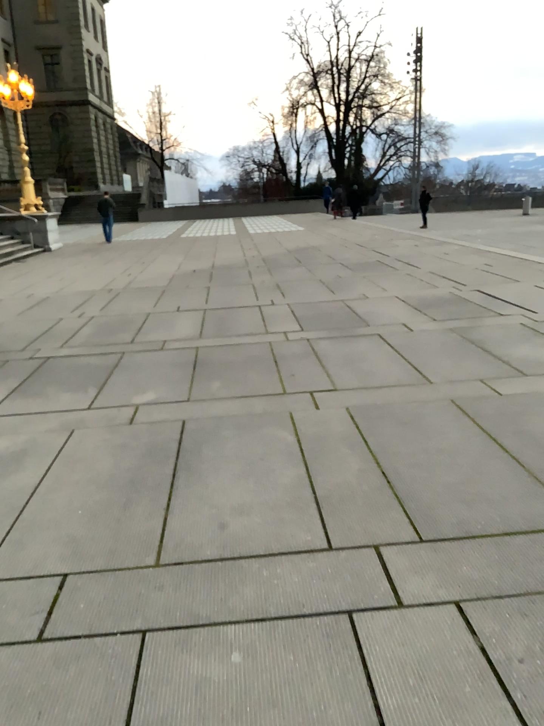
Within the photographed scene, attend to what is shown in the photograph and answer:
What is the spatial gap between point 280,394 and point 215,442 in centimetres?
95

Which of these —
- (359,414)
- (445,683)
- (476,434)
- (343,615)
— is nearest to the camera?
(445,683)

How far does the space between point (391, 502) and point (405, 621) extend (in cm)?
86

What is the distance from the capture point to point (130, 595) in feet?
7.78

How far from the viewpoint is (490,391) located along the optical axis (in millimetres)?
4395

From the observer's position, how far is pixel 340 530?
275cm

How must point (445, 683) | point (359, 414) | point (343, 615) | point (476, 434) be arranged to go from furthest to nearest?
point (359, 414)
point (476, 434)
point (343, 615)
point (445, 683)

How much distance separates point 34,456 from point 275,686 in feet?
7.84

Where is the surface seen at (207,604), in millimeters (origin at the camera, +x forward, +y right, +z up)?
(2299, -243, -945)

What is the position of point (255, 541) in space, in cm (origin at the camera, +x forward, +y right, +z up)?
(269, -7, -83)

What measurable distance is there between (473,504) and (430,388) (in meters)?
1.72

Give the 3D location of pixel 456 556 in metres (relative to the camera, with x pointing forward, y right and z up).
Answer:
(2.51, 0.77, -0.83)

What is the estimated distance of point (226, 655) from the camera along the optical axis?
80.1 inches

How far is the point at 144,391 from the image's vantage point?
15.9ft

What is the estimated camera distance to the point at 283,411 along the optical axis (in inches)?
168

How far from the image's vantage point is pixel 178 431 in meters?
4.02

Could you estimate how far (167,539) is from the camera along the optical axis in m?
2.75

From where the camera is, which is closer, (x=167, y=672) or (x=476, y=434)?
(x=167, y=672)

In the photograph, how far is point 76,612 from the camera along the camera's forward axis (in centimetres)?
229

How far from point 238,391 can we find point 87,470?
4.99ft

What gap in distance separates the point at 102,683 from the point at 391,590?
1080mm

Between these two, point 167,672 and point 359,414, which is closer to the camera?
point 167,672
